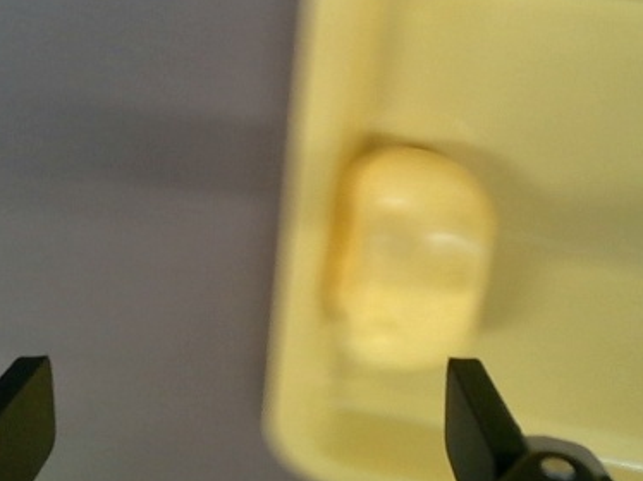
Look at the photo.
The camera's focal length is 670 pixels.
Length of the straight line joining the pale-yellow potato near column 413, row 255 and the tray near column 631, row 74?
roughly 4.2 inches
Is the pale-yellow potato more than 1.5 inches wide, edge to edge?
Yep
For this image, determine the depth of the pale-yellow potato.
That's 9.9 inches.
